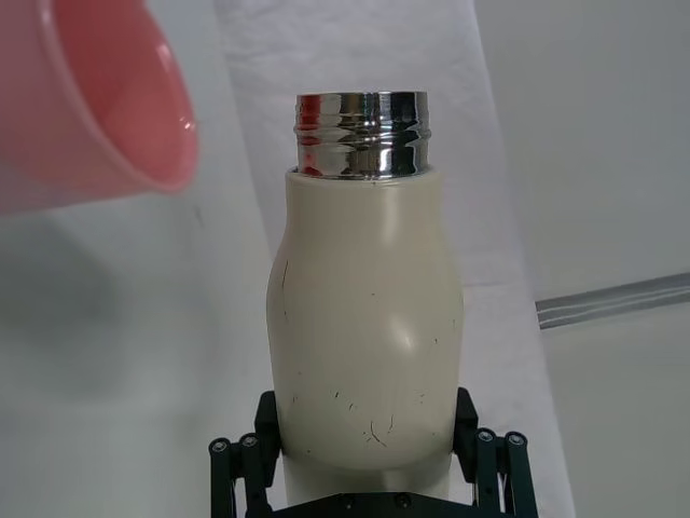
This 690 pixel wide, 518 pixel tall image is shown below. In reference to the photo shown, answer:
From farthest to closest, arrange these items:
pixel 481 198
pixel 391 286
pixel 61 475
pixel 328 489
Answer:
pixel 481 198, pixel 61 475, pixel 328 489, pixel 391 286

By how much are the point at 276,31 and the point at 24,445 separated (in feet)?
1.74

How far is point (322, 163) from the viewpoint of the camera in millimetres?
117

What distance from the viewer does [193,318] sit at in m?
0.29

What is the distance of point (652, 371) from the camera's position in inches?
29.76

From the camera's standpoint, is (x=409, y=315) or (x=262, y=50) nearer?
(x=409, y=315)

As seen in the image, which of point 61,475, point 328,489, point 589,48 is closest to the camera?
point 328,489

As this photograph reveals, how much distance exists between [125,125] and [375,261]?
10.6 centimetres

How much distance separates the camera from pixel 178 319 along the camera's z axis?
0.899 feet

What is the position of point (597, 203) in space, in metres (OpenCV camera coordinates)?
(0.437, -0.110, 0.740)

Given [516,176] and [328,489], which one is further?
[516,176]

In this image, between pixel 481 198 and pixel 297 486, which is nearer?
pixel 297 486

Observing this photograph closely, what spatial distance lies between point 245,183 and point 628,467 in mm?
831

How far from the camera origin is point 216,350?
0.32 meters

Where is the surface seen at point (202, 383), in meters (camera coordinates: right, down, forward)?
(-0.099, 0.080, 0.286)

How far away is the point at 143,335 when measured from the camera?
0.773ft

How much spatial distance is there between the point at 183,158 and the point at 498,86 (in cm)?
72.2

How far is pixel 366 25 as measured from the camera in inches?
20.81

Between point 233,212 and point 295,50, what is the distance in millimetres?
260

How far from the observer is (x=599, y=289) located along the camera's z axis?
0.75m

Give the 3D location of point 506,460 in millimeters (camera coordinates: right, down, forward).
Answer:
(53, 66, 143)

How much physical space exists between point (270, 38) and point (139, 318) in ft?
1.45

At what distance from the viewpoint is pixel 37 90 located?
95mm
